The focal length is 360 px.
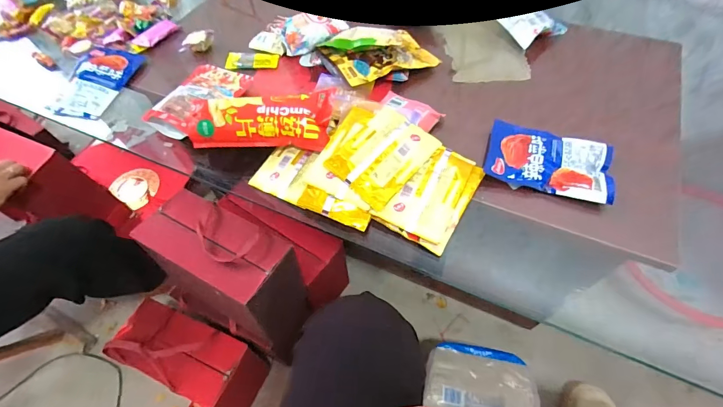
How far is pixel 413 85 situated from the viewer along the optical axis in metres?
0.674

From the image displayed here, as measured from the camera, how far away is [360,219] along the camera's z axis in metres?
0.492

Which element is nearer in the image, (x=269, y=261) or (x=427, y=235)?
(x=427, y=235)

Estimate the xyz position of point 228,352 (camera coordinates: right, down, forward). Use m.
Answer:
(-0.257, 0.288, 0.699)

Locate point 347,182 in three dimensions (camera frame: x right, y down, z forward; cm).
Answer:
(-1.9, -2.9, 49.5)

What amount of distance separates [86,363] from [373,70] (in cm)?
95.0

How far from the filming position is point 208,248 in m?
0.605

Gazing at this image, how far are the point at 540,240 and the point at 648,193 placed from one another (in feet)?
1.922

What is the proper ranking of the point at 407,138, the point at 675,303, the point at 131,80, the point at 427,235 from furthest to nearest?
the point at 675,303 > the point at 131,80 > the point at 407,138 > the point at 427,235

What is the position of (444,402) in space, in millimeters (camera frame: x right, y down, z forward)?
(153, 364, 661)

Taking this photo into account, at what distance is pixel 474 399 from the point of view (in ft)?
2.173

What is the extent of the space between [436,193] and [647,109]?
2.570ft

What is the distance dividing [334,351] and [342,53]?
49.6 cm

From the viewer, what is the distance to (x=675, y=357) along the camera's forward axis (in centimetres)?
78.2

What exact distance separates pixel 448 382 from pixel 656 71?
863mm

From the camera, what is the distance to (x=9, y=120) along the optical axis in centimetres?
106.1

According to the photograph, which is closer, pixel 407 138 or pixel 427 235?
pixel 427 235

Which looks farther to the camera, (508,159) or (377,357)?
(508,159)

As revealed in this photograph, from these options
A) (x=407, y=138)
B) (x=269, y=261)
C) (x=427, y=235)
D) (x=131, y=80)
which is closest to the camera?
(x=427, y=235)

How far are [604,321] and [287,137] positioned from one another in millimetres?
861

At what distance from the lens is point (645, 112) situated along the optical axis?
0.926 meters

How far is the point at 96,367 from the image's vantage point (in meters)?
0.886

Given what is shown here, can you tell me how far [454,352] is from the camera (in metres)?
0.715
